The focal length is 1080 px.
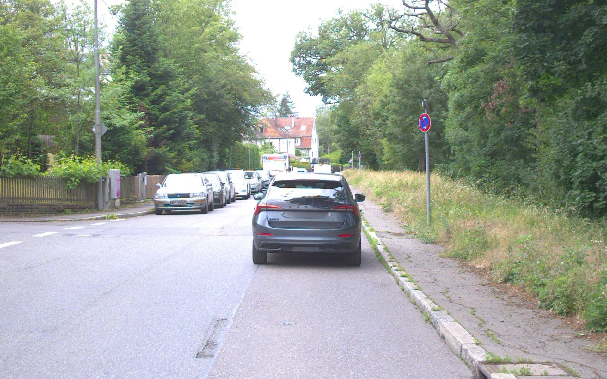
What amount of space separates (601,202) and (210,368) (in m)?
20.2

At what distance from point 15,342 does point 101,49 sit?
30497 mm

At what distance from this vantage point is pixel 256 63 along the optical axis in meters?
71.9

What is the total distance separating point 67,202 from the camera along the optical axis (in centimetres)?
3294

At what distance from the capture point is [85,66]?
36.8 meters

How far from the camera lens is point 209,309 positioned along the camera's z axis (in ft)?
38.7

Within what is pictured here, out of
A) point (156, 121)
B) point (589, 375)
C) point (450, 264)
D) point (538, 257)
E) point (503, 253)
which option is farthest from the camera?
point (156, 121)

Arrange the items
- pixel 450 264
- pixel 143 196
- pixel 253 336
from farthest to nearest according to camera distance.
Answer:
pixel 143 196 → pixel 450 264 → pixel 253 336

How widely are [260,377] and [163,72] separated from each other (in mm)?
45004

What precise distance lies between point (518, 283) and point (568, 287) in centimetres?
292

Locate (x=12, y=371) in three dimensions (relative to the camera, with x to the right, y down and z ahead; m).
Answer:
(-2.16, 1.38, 8.09)

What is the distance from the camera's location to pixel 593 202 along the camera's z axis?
26.9 m

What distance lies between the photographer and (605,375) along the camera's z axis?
7.82 metres

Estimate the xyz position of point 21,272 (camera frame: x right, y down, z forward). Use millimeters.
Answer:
(-4102, 1266, 15861)

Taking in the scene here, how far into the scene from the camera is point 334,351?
30.2 feet

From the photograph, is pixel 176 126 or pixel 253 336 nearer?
pixel 253 336

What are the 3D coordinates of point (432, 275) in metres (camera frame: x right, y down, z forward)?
(1.84, 1.24, 15.16)

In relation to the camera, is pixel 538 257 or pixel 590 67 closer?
pixel 538 257

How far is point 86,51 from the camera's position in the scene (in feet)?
121

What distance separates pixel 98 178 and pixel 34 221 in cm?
567

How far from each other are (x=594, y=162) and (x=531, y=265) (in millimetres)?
14763

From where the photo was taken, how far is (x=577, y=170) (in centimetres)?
2779

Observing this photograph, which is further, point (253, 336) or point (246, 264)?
point (246, 264)
